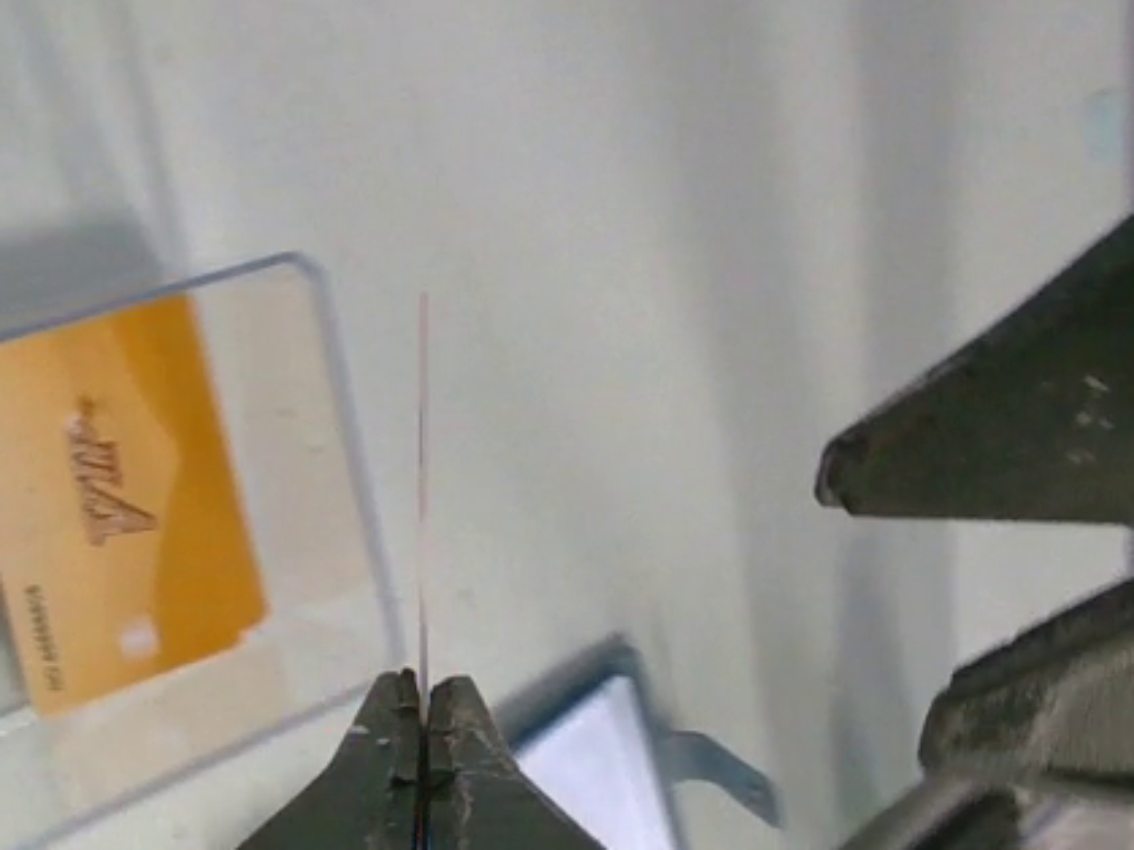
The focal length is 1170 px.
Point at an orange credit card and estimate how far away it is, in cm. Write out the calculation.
Location: (77, 407)
Edges: (57, 329), (159, 672)
Size in the image = √((159 - 57)² + (672 - 329)²) = 358 px
True size ≈ 8.2 cm
Depth = focal length · true size / size in the image = 1170 · 8.2 / 358 = 26.8 cm
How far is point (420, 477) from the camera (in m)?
0.334
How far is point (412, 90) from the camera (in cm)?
31.3
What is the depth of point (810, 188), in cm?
42.4
